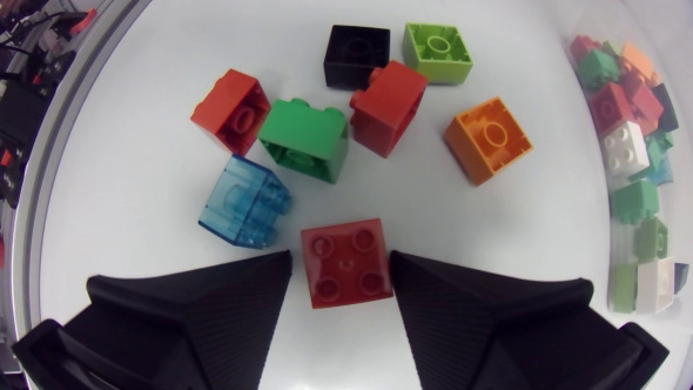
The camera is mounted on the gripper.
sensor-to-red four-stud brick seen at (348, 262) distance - 3.9 in
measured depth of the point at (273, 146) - 4.4 in
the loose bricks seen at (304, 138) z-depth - 3.8 in
